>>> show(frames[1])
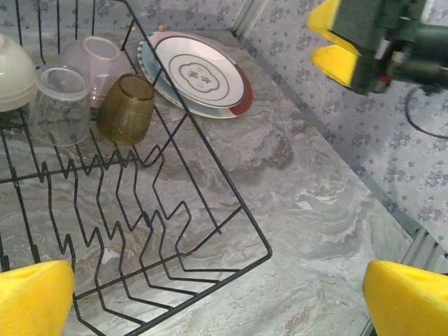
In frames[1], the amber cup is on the left.
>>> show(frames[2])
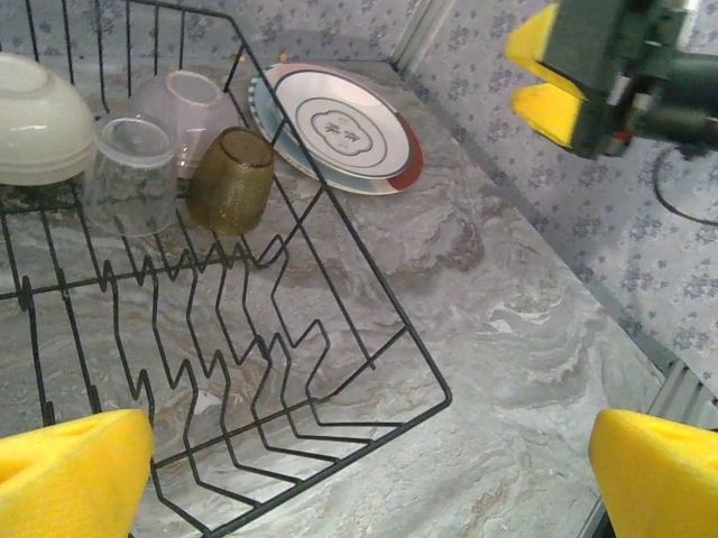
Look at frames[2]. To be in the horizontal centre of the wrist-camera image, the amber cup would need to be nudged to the right.
